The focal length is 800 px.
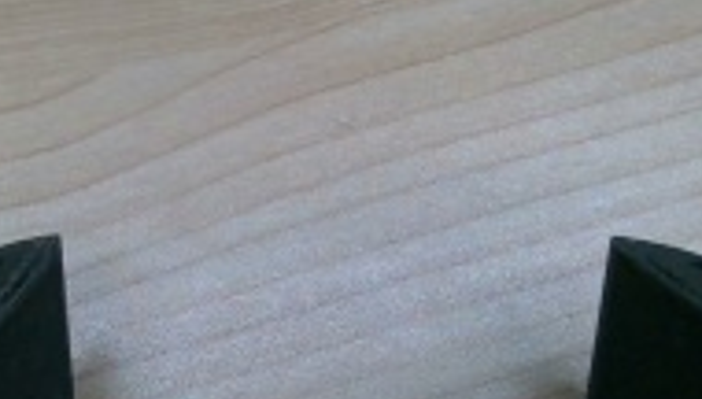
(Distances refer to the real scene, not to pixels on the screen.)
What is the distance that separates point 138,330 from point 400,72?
6.0 centimetres

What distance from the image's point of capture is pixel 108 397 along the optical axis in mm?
99

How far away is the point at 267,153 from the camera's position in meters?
0.122

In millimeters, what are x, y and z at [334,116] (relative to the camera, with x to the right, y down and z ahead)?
(-3, -13, 128)

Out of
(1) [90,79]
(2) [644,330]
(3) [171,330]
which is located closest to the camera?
(2) [644,330]

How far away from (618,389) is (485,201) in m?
0.039

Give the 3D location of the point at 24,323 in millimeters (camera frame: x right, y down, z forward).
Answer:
(-31, 12, 73)

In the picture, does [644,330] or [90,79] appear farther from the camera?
[90,79]

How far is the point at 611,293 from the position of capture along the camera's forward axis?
91mm

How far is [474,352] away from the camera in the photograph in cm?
10.9

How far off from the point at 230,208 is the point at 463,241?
0.034m

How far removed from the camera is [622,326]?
89mm

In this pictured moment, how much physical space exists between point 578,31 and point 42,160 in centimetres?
9.1

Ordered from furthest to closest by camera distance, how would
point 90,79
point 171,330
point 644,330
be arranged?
point 90,79, point 171,330, point 644,330

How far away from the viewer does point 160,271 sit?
110mm

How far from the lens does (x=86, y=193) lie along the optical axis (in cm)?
11.5

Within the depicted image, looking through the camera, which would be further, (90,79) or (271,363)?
(90,79)

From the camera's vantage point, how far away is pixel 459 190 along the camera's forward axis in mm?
123

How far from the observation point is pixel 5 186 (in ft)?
0.376

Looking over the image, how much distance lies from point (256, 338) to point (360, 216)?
2.4 centimetres

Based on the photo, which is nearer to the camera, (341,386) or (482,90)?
(341,386)

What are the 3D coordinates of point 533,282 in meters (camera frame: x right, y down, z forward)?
(0.025, 0.012, 0.116)

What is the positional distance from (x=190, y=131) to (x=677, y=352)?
75mm
